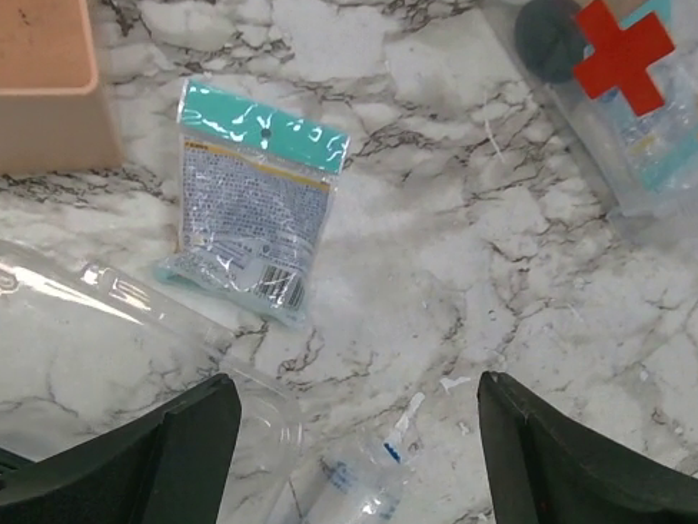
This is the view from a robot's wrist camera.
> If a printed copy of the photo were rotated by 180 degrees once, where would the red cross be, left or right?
Left.
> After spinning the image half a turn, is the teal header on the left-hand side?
No.
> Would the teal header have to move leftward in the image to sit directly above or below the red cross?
No.
